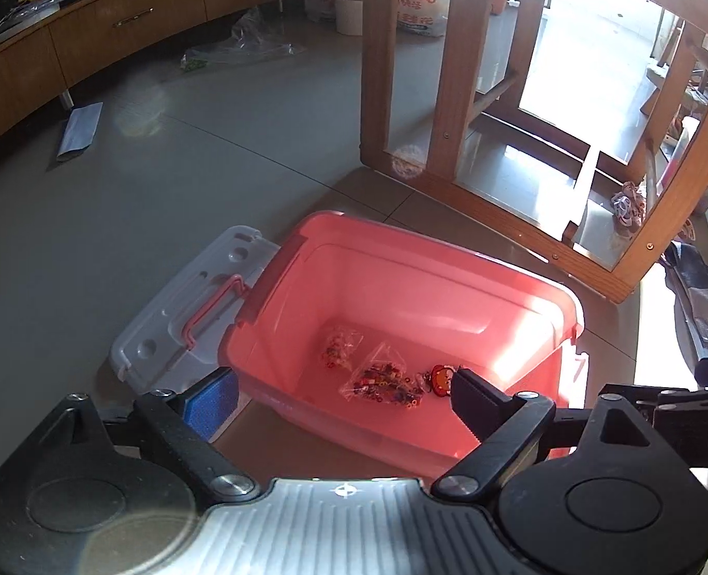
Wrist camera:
Input: Can you see a pink storage bin?
Output: yes
Input: Locate the red cartoon keychain with one point. If something is missing from the image, reply 'N/A'.
Output: (440,378)
